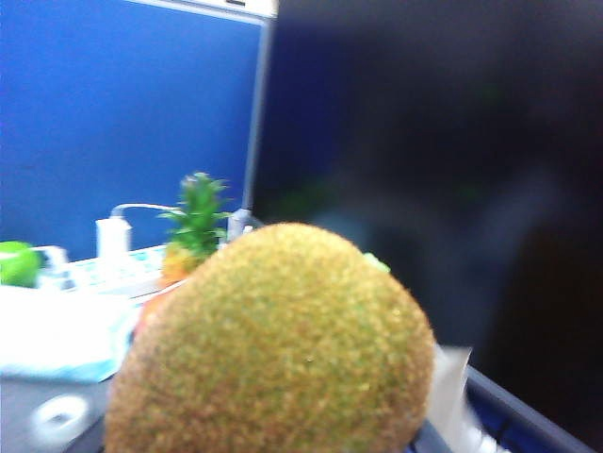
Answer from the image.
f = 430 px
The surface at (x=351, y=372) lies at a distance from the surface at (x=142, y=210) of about 30 inches.
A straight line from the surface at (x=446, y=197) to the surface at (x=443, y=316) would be 5 inches long.
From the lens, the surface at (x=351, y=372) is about 3 inches away.
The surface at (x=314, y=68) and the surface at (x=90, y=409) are 18 inches apart.
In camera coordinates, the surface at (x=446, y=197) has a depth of 16 inches.
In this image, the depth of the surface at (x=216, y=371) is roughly 3 inches.
